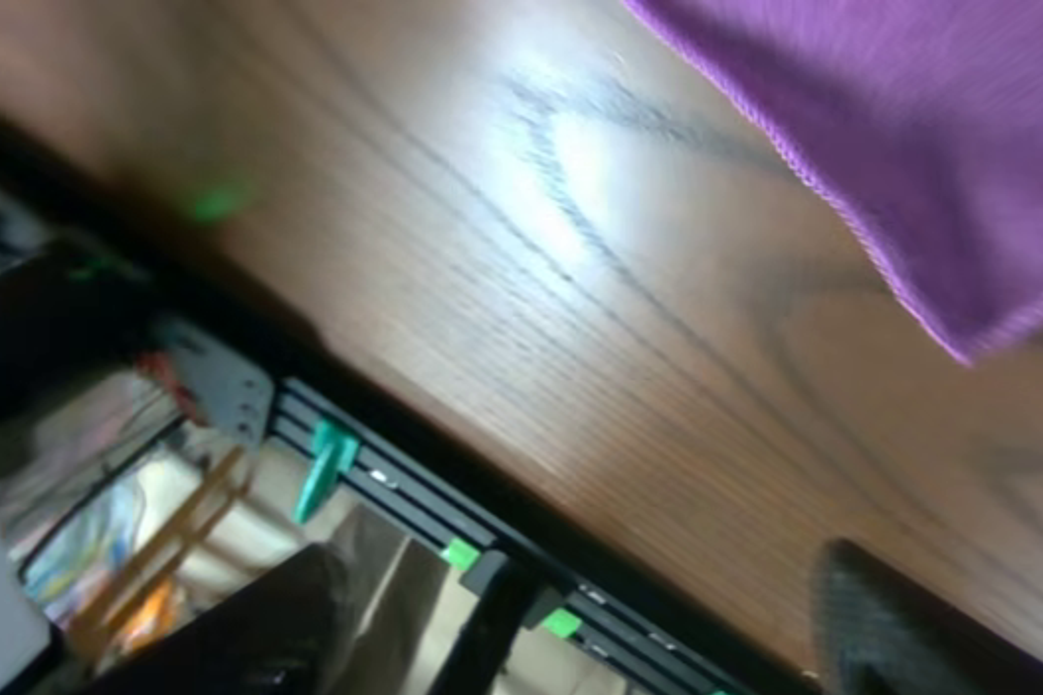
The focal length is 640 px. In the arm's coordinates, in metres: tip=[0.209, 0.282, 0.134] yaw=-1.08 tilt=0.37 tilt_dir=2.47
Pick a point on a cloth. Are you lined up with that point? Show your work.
Cloth: pixel (992, 121)
Where the gripper would land: (724, 229)
Gap right in the picture ≈ 0.066 m
Gap up in the picture ≈ 0.041 m
Picture right, in the arm's axes = (cos(yaw), sin(yaw)) = (cos(-1.08), sin(-1.08)) = (0.471, -0.882)
Picture up, in the arm's axes = (-sin(yaw), cos(yaw)) = (0.882, 0.471)
Move = gap right · picture right + gap up · picture up = 0.066 · (0.471, -0.882) + 0.041 · (0.882, 0.471) = (0.067, -0.039) m
New position = tip + move = (0.209, 0.282) + (0.067, -0.039) = (0.276, 0.243) m
Length of the move = √(0.067² + (-0.039)²) = 0.078 m
Lined up (within 0.02 m)? 0.078 ≥ 0.02, so no
